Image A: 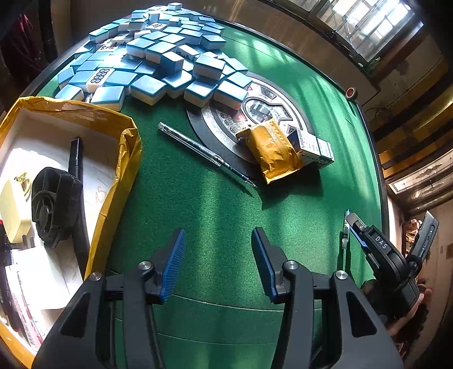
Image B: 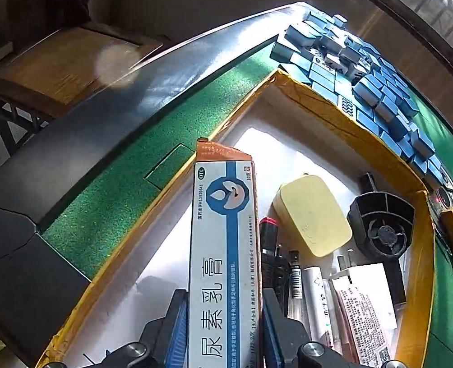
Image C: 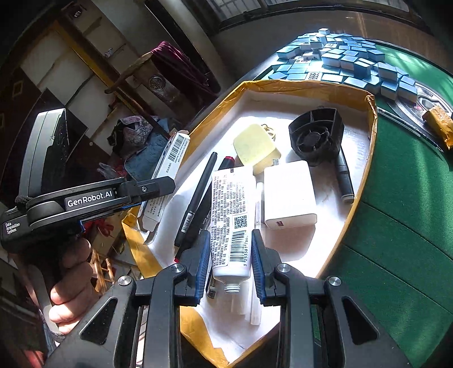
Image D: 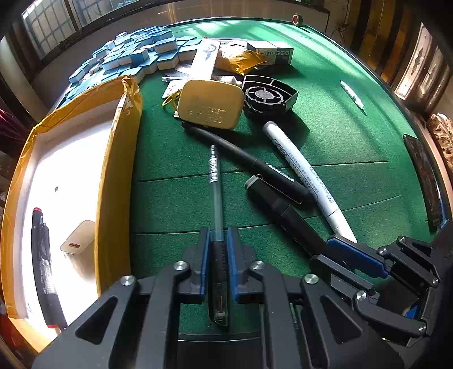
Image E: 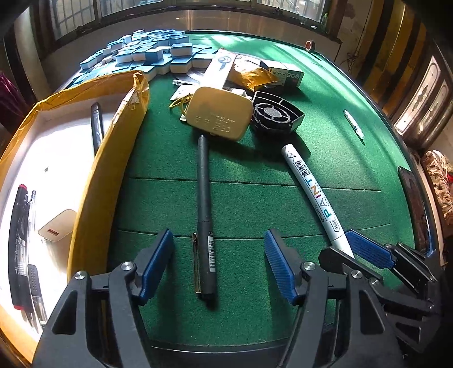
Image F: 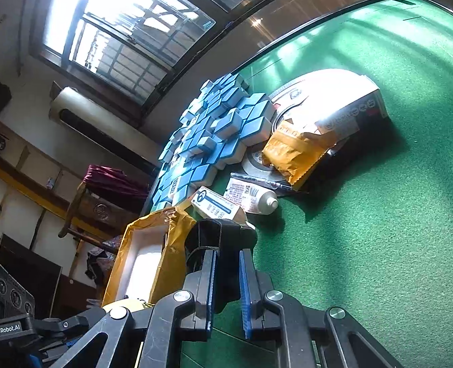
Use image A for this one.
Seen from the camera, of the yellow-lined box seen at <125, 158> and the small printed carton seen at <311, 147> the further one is the small printed carton.
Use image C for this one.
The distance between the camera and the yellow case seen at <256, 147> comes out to 19.4 centimeters.
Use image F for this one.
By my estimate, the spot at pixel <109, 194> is 104.8 centimeters from the camera.
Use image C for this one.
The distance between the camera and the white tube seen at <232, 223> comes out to 12.3 centimeters.
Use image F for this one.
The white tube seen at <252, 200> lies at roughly 21.2 centimeters from the camera.
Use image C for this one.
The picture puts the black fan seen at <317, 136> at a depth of 15.0 centimeters.
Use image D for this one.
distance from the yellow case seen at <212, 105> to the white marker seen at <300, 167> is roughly 9.7 centimeters
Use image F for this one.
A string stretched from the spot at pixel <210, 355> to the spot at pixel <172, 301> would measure 14.9 centimeters.
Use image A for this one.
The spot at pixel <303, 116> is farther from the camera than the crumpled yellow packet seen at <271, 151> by 9.5 centimeters.
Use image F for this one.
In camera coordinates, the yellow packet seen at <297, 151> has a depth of 18.7 centimeters.
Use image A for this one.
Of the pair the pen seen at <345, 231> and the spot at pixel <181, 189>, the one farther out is the pen seen at <345, 231>.
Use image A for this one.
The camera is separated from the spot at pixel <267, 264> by 8.1 centimeters.
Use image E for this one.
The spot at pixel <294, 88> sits 25.8 centimeters from the camera.
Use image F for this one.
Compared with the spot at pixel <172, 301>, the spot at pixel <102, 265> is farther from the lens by 120.7 centimeters.
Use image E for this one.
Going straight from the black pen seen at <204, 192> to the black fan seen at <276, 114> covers 10.9 centimeters.
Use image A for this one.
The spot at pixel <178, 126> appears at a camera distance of 19.9 centimeters.
